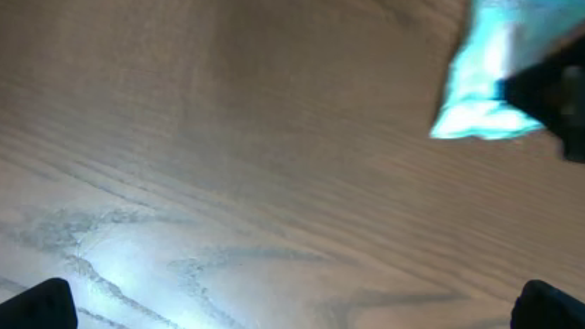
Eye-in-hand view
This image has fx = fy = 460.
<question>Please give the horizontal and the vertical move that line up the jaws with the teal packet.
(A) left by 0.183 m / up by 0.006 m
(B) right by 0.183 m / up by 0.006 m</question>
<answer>B</answer>
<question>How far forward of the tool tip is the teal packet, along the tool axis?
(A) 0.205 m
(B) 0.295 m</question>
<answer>B</answer>
